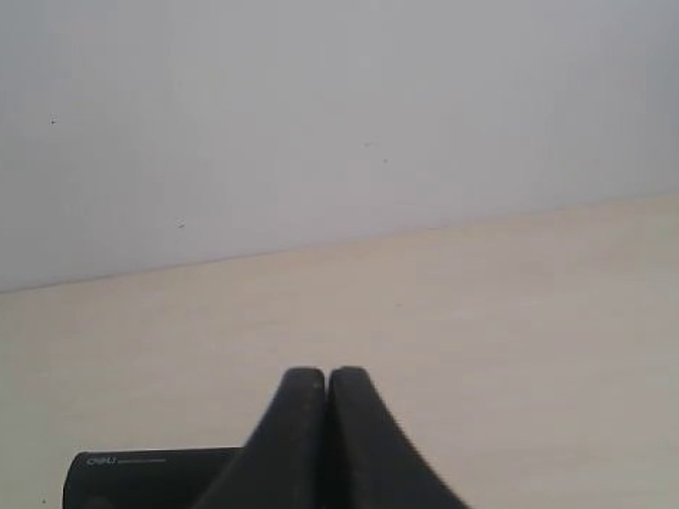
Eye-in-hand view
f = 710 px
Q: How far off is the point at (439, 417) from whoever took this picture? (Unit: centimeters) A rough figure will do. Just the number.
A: 46
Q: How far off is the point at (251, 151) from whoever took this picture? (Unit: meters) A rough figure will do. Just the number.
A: 0.66
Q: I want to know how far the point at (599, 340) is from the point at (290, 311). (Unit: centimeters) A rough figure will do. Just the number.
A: 24
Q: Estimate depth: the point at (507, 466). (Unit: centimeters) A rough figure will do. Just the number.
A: 42
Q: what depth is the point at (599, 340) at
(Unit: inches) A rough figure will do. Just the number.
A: 20
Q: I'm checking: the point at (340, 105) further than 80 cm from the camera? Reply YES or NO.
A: NO.
